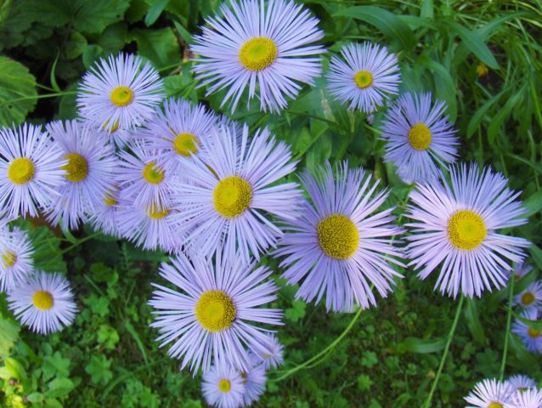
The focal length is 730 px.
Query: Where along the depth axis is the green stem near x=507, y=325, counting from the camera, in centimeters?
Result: 30.6 cm or so.
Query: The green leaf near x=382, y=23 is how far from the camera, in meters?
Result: It's 0.285 m away.
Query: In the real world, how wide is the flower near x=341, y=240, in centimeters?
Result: About 4.9 cm.
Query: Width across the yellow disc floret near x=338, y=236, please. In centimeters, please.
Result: My estimate is 1.5 cm.
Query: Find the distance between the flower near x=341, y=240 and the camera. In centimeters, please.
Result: Around 24.0 cm.
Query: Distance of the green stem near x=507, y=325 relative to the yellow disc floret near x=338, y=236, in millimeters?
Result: Somewhere around 110 mm.
